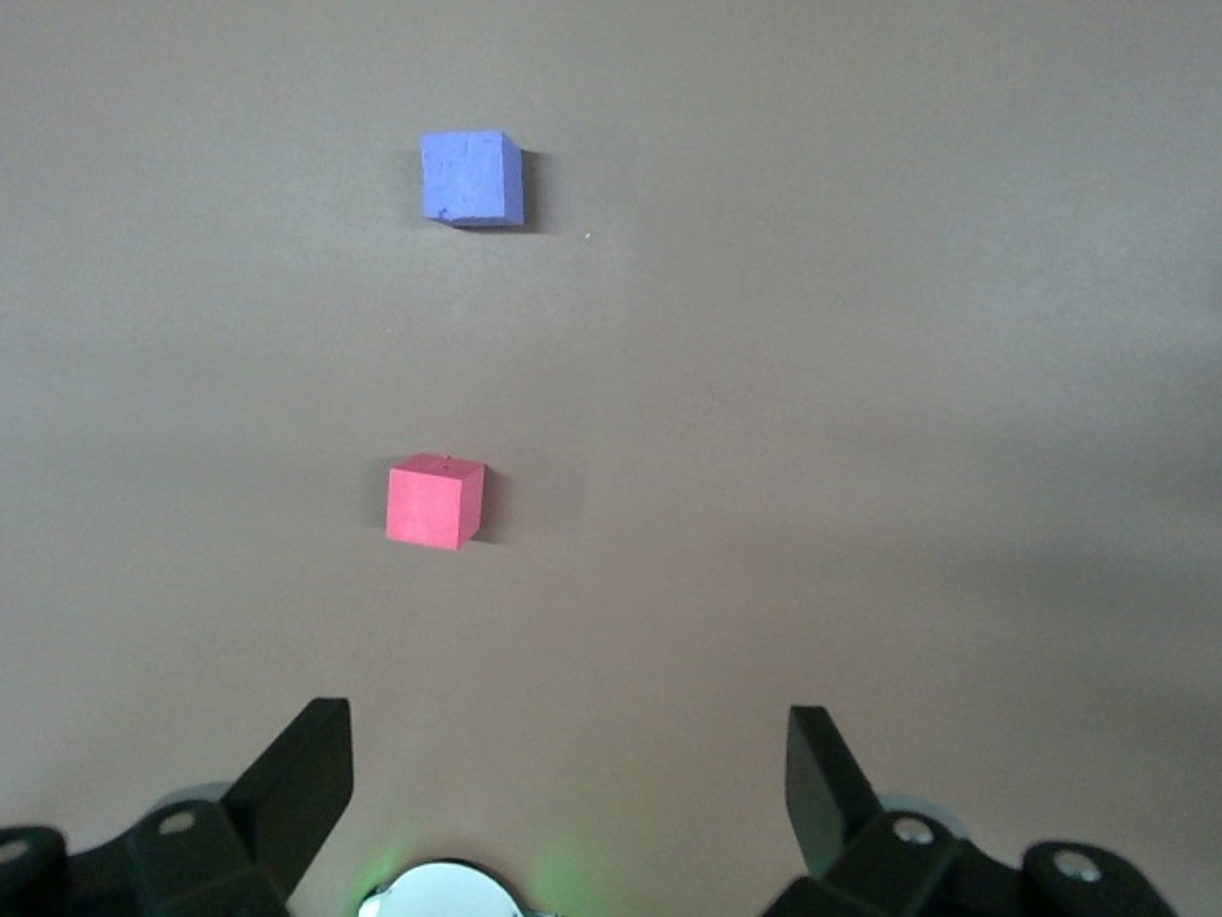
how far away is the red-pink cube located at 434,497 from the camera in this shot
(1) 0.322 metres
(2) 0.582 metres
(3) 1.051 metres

(2) 0.582 metres

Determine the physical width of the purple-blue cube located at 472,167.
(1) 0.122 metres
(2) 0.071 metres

(2) 0.071 metres

